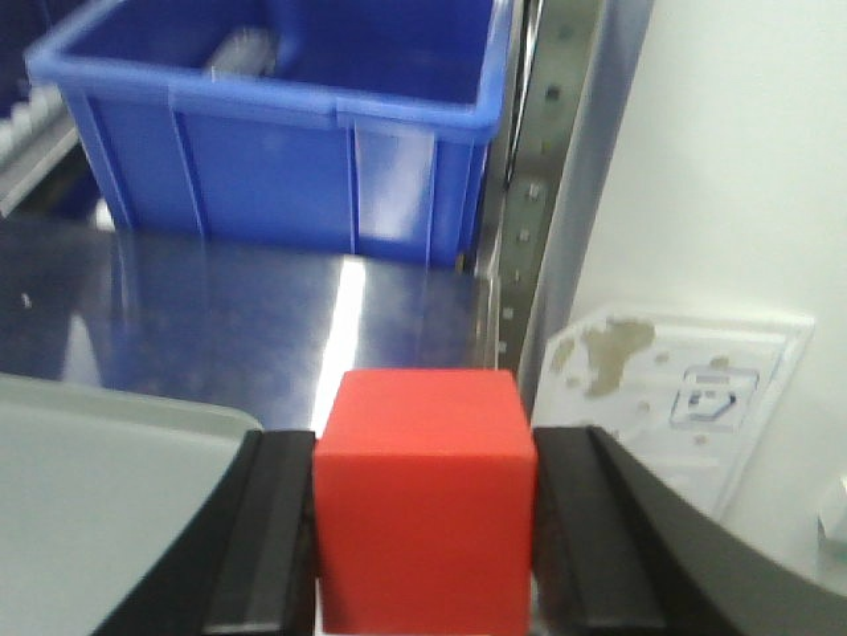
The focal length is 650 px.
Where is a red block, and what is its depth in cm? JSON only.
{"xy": [425, 453], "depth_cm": 9.4}
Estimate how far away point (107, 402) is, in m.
0.39
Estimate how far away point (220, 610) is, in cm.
7.3
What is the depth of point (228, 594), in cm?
7.6
